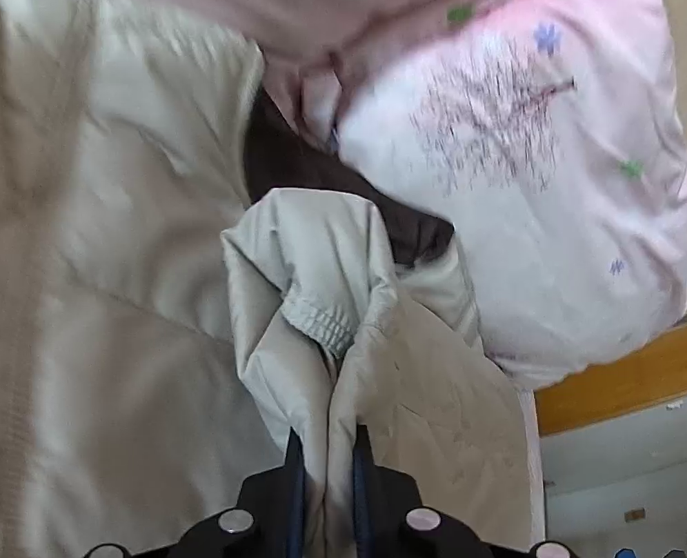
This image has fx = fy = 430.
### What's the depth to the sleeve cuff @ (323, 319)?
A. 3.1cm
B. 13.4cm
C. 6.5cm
B. 13.4cm

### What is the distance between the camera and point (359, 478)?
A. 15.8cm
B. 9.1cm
B. 9.1cm

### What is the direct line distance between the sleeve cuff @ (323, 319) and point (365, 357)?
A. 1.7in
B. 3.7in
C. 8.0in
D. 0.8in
D. 0.8in

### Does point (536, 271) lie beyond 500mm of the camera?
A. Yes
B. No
B. No

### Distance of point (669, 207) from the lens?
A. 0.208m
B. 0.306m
B. 0.306m

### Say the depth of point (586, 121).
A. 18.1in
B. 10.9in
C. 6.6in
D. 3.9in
B. 10.9in

